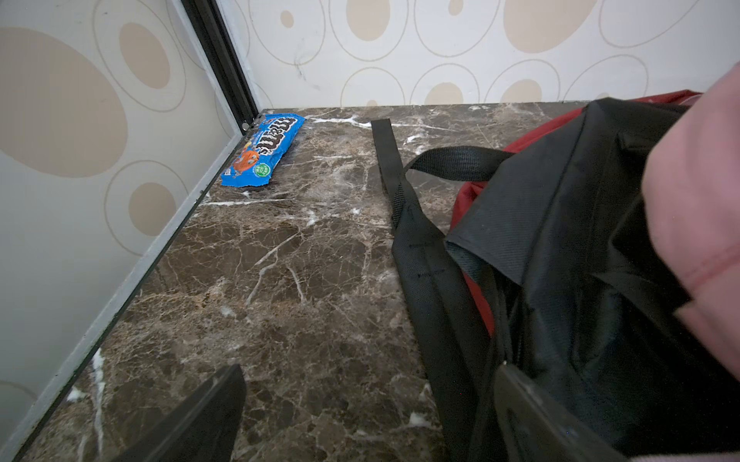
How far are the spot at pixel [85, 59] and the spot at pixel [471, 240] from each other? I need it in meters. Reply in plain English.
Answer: The 3D distance between the spot at pixel [85, 59] and the spot at pixel [471, 240] comes to 0.358 meters.
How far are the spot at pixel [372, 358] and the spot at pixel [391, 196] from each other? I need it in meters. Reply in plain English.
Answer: The 3D distance between the spot at pixel [372, 358] and the spot at pixel [391, 196] comes to 0.142 meters.
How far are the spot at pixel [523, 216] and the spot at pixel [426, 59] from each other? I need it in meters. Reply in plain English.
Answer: The 3D distance between the spot at pixel [523, 216] and the spot at pixel [426, 59] comes to 0.316 meters.
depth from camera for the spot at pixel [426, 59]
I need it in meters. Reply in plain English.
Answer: From where the picture was taken, the spot at pixel [426, 59] is about 0.371 meters away.
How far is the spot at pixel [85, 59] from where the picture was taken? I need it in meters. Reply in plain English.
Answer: Looking through the camera, the spot at pixel [85, 59] is about 0.234 meters away.
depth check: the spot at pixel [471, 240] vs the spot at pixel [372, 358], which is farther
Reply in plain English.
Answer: Depth comparison of the spot at pixel [471, 240] and the spot at pixel [372, 358]: the farther is the spot at pixel [372, 358].
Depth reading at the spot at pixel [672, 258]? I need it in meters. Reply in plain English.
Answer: The spot at pixel [672, 258] has a depth from the camera of 0.107 meters.
